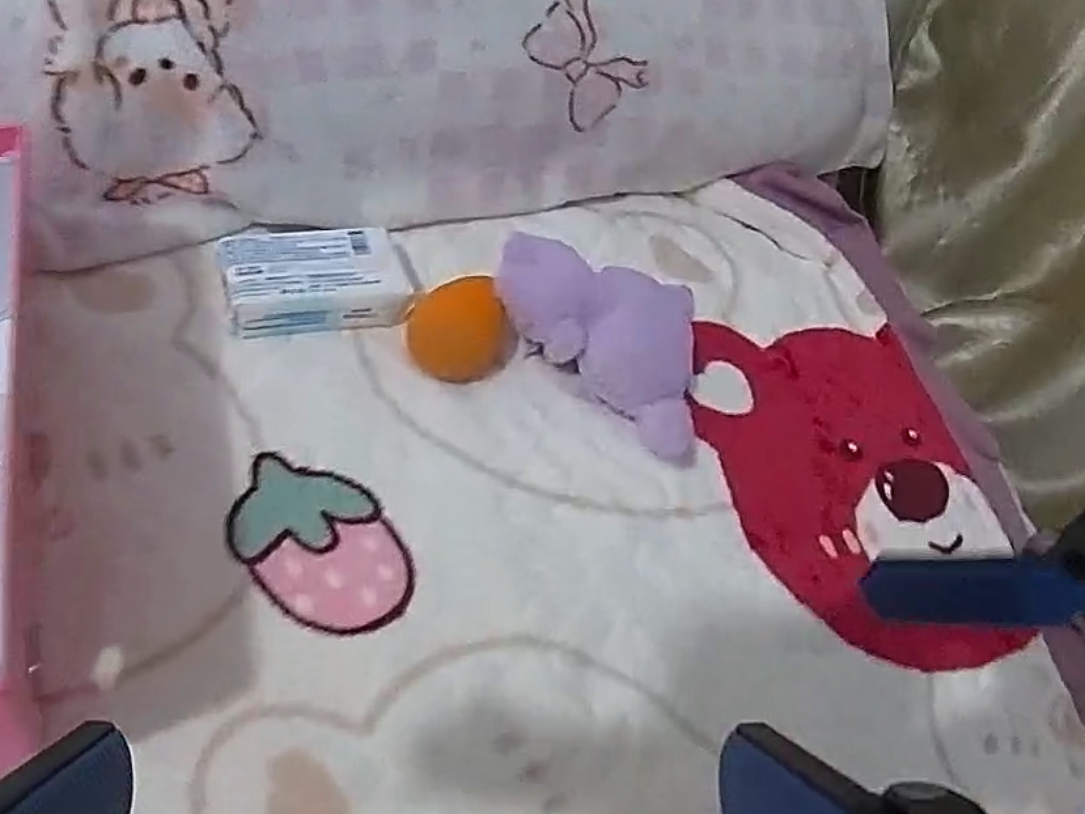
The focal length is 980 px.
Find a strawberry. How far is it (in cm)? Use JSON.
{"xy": [335, 567], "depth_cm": 37.0}
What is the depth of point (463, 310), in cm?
40.9
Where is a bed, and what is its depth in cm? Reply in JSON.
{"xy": [537, 641], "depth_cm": 37.2}
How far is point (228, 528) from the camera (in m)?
0.368
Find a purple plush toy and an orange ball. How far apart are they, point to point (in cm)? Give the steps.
Purple plush toy: pixel (609, 340), depth ≈ 41.8 cm
Orange ball: pixel (458, 330), depth ≈ 40.9 cm
Offset across the image ≈ 6.6 cm
Depth offset = 41.8 - 40.9 = 0.9 cm
Total distance = sqrt(offset across the image^2 + depth offset^2) = sqrt(6.6^2 + 0.9^2) = 6.7 cm
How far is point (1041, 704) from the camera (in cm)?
41.0
